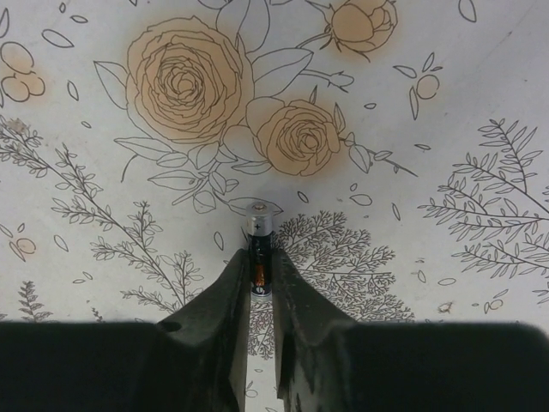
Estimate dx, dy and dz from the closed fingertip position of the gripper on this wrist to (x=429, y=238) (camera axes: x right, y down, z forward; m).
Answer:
(0.068, -0.007, 0.002)

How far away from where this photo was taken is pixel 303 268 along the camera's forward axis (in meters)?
0.155

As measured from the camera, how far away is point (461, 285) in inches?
6.47

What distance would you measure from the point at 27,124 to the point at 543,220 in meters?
0.194

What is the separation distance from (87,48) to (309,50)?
0.067m

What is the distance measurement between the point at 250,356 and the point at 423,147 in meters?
0.124

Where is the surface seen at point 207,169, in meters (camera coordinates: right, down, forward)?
(-0.024, -0.013, 0.131)

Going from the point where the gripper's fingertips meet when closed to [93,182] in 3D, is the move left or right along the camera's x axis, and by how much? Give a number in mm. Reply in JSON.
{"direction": "left", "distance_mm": 59}

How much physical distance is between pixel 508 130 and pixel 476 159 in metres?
0.013

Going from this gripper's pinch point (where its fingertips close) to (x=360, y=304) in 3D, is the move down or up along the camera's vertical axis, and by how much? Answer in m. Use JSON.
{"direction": "down", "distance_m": 0.024}

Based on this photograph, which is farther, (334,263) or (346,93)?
(334,263)

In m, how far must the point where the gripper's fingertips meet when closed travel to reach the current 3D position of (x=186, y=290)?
0.037

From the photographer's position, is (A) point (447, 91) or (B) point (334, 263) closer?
(A) point (447, 91)

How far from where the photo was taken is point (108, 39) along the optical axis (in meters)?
0.108

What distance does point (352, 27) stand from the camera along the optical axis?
0.364ft

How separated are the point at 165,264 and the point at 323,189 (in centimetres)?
7.1

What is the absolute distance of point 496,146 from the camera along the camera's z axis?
0.434 feet

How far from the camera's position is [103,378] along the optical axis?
1.19 inches

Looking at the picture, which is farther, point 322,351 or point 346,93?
point 346,93

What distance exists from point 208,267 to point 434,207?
0.092 meters

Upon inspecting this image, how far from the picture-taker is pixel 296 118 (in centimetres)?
12.4

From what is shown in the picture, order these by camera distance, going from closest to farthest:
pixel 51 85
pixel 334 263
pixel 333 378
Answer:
pixel 333 378 → pixel 51 85 → pixel 334 263

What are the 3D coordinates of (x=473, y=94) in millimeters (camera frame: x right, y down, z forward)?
(65, -36, 123)

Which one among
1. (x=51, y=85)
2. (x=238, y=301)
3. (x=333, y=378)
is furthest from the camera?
(x=51, y=85)

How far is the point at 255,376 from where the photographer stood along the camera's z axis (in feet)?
0.619

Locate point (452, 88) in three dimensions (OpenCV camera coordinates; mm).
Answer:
(58, -38, 121)

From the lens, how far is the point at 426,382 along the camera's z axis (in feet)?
0.100
